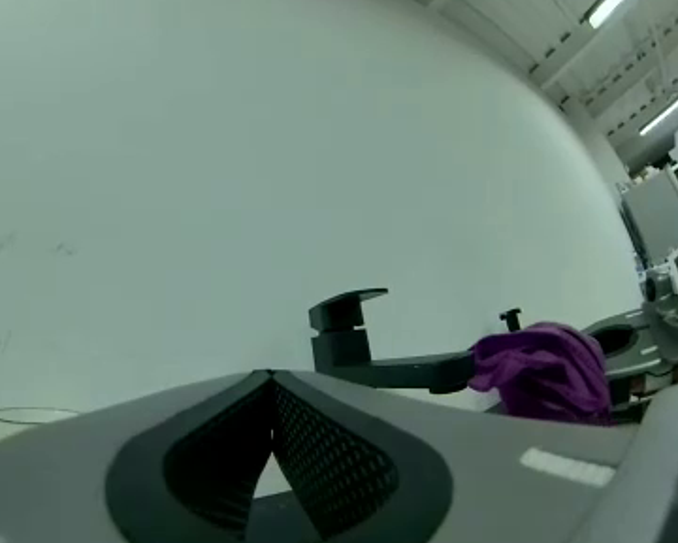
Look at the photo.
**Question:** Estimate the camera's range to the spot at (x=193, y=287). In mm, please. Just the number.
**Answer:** 270

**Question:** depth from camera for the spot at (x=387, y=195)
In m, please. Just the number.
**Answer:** 0.468

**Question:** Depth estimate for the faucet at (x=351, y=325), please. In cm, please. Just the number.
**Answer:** 26.5

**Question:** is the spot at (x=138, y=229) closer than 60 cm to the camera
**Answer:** Yes

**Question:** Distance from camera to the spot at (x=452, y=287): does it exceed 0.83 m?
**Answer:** No

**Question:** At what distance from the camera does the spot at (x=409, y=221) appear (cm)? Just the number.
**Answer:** 47.2

